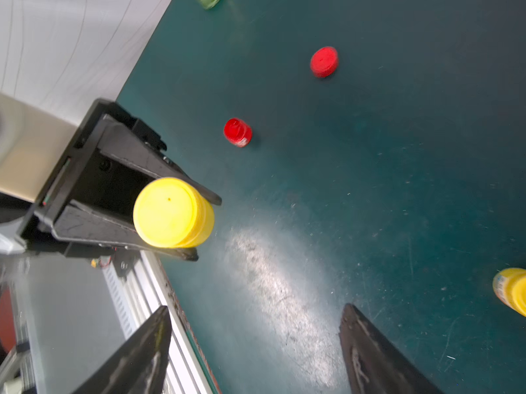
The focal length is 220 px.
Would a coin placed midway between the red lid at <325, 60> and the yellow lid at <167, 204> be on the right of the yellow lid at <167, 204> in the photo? Yes.
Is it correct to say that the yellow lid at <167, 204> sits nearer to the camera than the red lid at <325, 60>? Yes.
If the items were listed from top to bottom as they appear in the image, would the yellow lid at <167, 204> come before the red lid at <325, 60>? No.
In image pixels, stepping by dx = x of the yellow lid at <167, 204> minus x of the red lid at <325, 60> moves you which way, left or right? Left.
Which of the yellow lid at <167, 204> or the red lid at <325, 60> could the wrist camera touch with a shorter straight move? The yellow lid.
